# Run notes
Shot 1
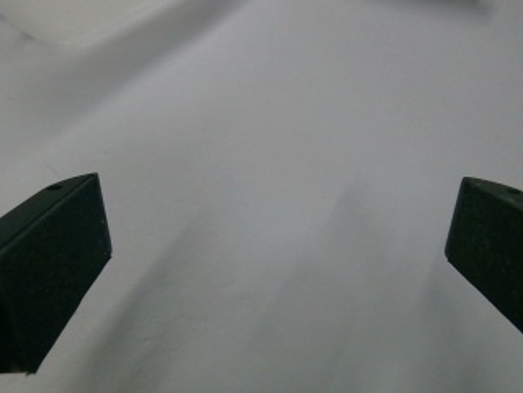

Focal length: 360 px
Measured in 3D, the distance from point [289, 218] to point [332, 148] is 4 cm.
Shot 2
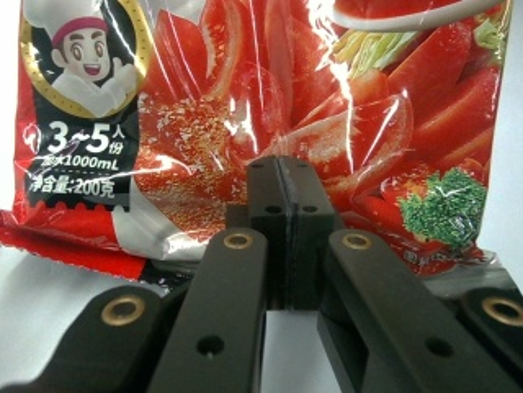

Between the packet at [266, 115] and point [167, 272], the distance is 5 cm.
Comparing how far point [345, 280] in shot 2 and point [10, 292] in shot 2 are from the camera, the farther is point [10, 292] in shot 2.
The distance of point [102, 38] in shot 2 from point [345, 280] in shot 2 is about 8 cm.
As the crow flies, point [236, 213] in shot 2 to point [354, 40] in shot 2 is 5 cm.
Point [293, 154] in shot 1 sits 14 cm from the camera.
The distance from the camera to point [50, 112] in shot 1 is 15 cm.
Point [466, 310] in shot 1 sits 12 cm from the camera.
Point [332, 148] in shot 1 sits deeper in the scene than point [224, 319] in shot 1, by 4 cm.
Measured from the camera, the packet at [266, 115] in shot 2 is 10 cm away.
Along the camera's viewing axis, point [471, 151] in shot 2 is 9 cm out.
